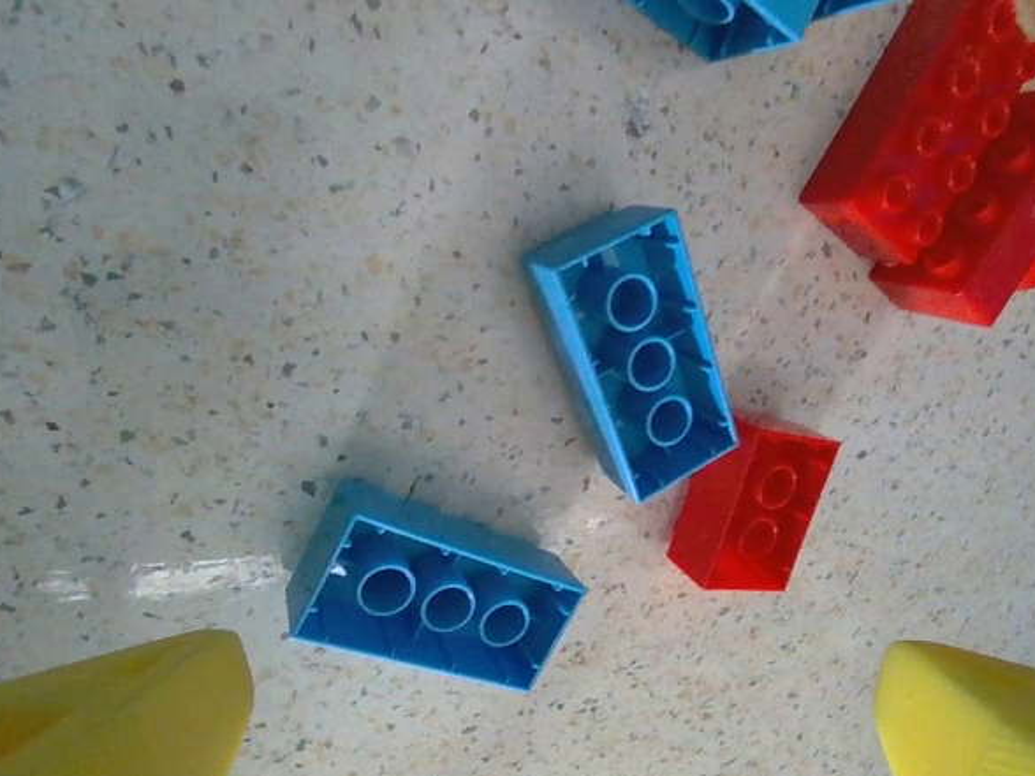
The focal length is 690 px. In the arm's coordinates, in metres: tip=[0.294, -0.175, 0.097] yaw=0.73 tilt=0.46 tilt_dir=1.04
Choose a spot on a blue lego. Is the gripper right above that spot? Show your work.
Blue lego: pixel (618, 298)
Going straight down, the gripper lands at: (409, 456)
Offset right in the image ≈ 0.047 m
Offset up in the image ≈ 0.037 m
Image right, in the arm's axes = (cos(yaw), sin(yaw)) = (cos(0.73), sin(0.73)) = (0.745, 0.667)
Image up, in the arm's axes = (-sin(yaw), cos(yaw)) = (-0.667, 0.745)
Move = offset right × image right + offset up × image up = 0.047 × (0.745, 0.667) + 0.037 × (-0.667, 0.745) = (0.010, 0.059) m
New position = tip + move = (0.294, -0.175) + (0.010, 0.059) = (0.304, -0.116) m
Length of the move = √(0.010² + 0.059²) = 0.060 m
Lined up (within 0.02 m)? 0.060 ≥ 0.02, so no
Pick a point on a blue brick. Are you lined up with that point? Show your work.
Blue brick: pixel (717, 27)
Going straight down, the gripper lands at: (409, 456)
Offset right in the image ≈ 0.076 m
Offset up in the image ≈ 0.097 m
Image right, in the arm's axes = (cos(yaw), sin(yaw)) = (cos(0.73), sin(0.73)) = (0.745, 0.667)
Image up, in the arm's axes = (-sin(yaw), cos(yaw)) = (-0.667, 0.745)
Move = offset right × image right + offset up × image up = 0.076 × (0.745, 0.667) + 0.097 × (-0.667, 0.745) = (-0.008, 0.123) m
New position = tip + move = (0.294, -0.175) + (-0.008, 0.123) = (0.286, -0.052) m
Length of the move = √((-0.008)² + 0.123²) = 0.123 m
Lined up (within 0.02 m)? 0.123 ≥ 0.02, so no
